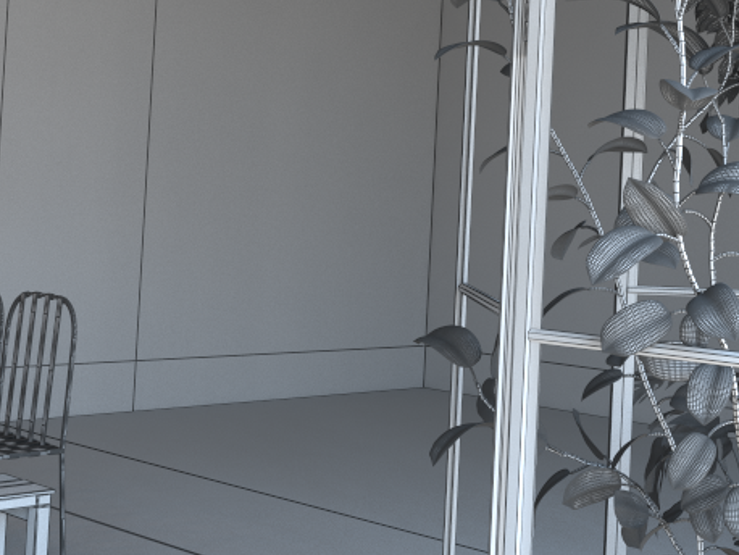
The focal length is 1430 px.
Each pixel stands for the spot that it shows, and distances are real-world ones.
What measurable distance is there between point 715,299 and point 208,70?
7656 millimetres

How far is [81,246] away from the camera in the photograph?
891 centimetres

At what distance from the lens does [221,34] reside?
9.47 m

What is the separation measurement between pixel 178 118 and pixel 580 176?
22.6 feet

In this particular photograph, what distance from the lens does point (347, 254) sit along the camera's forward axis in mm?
10333

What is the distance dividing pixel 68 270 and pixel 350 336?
7.62 feet

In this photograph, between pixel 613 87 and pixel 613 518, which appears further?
pixel 613 87

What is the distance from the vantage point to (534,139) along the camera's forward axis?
2.35m

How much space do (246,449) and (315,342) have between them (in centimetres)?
231

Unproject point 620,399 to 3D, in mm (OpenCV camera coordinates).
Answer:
(610, 297, 3475)

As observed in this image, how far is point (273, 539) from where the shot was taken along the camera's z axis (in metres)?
5.86

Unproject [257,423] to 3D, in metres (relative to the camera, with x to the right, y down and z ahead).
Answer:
(-0.67, 0.87, 8.89)

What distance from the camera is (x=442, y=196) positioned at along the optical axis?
10.8m

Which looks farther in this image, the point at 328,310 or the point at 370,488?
the point at 328,310

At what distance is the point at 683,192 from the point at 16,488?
5806 mm

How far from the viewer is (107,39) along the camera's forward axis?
8911 millimetres

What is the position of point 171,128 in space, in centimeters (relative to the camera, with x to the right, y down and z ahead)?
(-125, -96, 927)

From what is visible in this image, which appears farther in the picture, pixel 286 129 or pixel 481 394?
pixel 286 129

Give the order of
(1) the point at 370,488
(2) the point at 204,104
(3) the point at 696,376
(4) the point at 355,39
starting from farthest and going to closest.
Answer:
(4) the point at 355,39
(2) the point at 204,104
(1) the point at 370,488
(3) the point at 696,376

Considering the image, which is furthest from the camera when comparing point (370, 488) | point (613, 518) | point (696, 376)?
point (370, 488)

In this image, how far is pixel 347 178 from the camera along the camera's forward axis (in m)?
10.3

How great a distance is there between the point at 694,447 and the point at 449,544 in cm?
102

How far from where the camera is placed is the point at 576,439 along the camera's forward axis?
8.62m
